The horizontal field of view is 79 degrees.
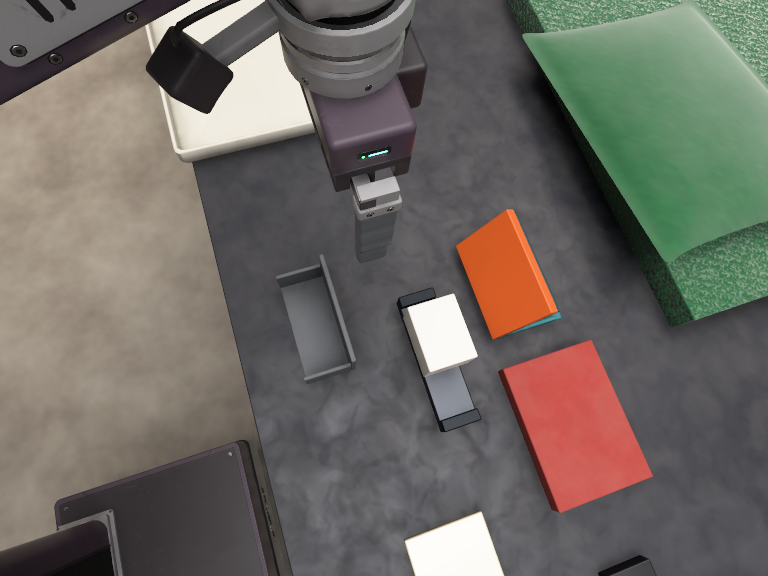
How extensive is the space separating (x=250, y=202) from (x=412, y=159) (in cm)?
25.0

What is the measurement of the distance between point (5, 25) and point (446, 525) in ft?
1.929

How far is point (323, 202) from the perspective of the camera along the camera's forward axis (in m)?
0.687

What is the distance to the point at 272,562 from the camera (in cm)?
113.7

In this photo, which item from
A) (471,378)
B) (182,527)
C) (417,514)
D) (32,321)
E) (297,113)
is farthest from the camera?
(32,321)

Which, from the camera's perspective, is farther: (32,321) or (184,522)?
(32,321)

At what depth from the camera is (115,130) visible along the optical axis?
5.426 feet

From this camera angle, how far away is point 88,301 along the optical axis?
147.1 cm

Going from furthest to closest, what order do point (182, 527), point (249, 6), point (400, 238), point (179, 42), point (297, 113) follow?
point (182, 527) → point (249, 6) → point (297, 113) → point (400, 238) → point (179, 42)

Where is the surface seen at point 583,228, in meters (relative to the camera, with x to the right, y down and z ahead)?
(0.298, -0.089, 0.702)

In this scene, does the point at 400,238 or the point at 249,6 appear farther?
the point at 249,6

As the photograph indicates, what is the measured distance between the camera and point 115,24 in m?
0.147

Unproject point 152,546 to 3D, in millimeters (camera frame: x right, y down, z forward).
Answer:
(-529, 591, 1074)

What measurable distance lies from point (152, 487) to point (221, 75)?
1165 mm

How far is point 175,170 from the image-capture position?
1.623 meters

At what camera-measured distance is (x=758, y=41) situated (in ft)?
2.516

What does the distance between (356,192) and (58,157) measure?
1.776m

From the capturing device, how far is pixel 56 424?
1361 mm

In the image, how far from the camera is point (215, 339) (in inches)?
57.54

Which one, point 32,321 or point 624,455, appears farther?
point 32,321

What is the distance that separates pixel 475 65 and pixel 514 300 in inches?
16.88

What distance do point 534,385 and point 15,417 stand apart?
1490mm

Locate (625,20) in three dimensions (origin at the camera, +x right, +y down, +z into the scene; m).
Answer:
(0.382, -0.423, 0.744)
